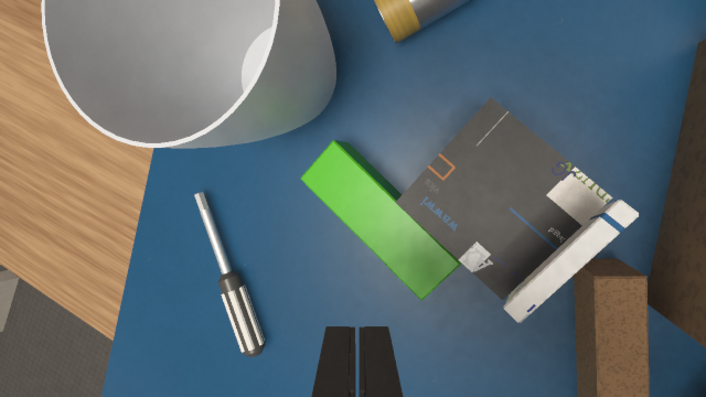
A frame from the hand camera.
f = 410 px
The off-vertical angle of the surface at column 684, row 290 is 0 deg.
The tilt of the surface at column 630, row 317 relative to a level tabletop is 0 deg.
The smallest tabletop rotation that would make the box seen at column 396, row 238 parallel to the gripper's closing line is 43 deg.
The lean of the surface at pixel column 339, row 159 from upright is 90 deg.
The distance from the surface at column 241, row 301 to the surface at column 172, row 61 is 13 cm.
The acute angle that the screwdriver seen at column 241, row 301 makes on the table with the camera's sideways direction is 69 deg.
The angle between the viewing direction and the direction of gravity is 16 deg.
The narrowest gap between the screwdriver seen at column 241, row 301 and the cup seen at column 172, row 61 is 5 cm.
